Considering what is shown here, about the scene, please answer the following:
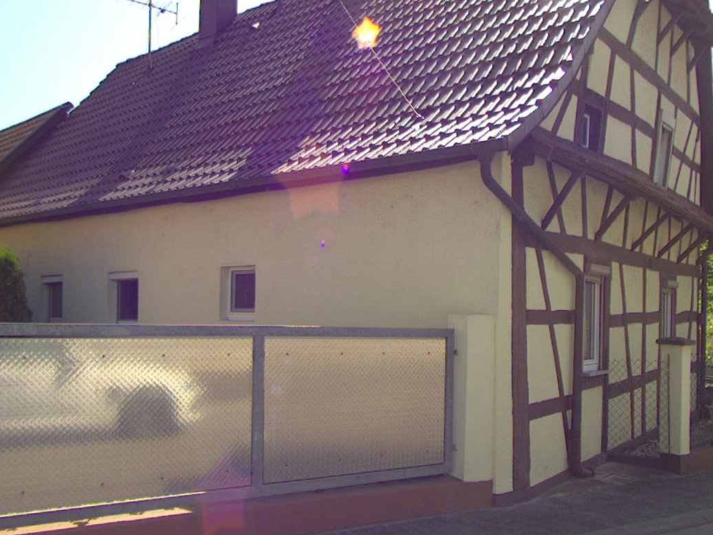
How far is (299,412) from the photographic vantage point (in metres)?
4.83

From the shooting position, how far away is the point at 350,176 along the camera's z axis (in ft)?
21.4

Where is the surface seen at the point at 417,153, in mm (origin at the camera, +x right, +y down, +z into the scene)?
(506, -923, 5973)

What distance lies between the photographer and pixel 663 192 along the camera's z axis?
363 inches

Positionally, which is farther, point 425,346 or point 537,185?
point 537,185

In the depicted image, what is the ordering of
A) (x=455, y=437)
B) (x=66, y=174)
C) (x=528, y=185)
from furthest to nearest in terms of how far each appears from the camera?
(x=66, y=174), (x=528, y=185), (x=455, y=437)

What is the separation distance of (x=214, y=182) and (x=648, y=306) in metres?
5.99

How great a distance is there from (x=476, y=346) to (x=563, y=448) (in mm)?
1871

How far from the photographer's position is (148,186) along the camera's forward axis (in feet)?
27.6

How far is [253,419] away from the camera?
184 inches

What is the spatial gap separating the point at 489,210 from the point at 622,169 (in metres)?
2.99

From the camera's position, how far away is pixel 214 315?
7.85 m

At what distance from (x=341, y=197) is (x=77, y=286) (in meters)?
4.85

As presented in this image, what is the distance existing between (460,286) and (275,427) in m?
2.13

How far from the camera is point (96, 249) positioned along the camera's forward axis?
366 inches

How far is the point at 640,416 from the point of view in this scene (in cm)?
911

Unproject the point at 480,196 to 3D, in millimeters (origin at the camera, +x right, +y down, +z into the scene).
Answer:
(1043, -570, 5999)

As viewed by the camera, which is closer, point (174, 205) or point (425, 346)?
point (425, 346)

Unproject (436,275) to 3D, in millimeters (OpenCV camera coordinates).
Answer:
(708, 78, 6178)

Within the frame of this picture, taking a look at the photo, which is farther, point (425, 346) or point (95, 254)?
point (95, 254)

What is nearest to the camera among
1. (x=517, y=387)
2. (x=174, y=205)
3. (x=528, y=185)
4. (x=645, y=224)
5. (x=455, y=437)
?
(x=455, y=437)

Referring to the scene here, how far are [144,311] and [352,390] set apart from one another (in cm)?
434

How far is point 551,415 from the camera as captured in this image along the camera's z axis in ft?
21.7
